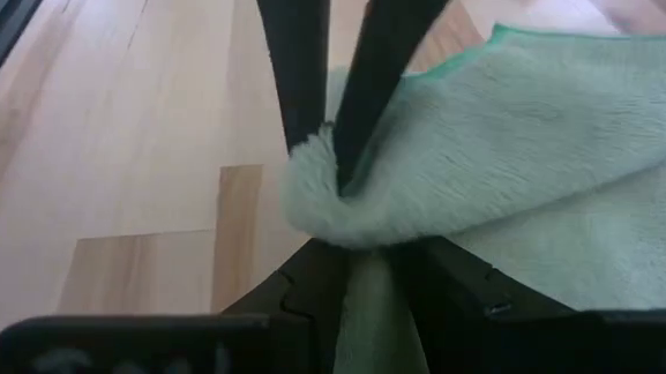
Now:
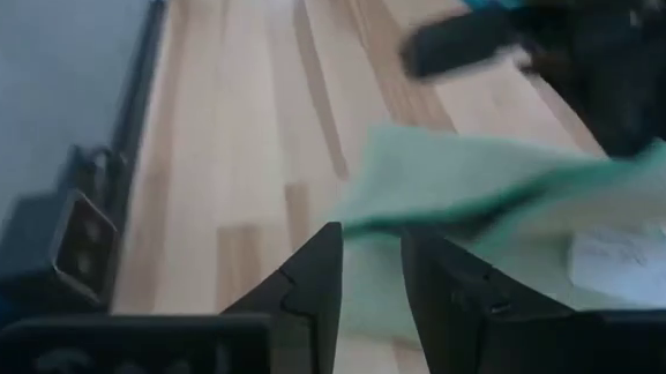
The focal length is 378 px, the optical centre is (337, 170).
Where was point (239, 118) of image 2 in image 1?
[174, 54]
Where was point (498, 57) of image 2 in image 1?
moved
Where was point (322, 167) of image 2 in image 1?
hidden
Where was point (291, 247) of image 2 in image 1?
[219, 285]
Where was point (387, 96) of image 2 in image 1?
hidden
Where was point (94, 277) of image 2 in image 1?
out of view
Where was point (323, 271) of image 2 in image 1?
on the gripper
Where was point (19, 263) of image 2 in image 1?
out of view
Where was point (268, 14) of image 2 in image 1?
out of view
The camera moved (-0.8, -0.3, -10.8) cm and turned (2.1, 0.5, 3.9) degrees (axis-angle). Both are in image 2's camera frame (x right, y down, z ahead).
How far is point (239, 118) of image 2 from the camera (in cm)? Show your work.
Match in image 1: (174, 54)
Lens distortion: small
Without the rotation = (174, 54) rotated by (-2.1, -0.5, -3.9) degrees = (165, 80)
Disparity in x = 165 - 239 = -74 px
Pixels from centre = 165 - 337 = -172 px
Depth = (focal length × move right - pixels from centre × move ahead) / disparity = (378 × (-0.8) - (-172) × (-10.8)) / (-74) = (-302.4 - 1857.6) / (-74) = -2160 / (-74) = 29.2 cm
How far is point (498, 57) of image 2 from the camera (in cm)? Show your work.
Match in image 1: it moved, so can't triangulate
Depth by eye ≈ 13.3 cm
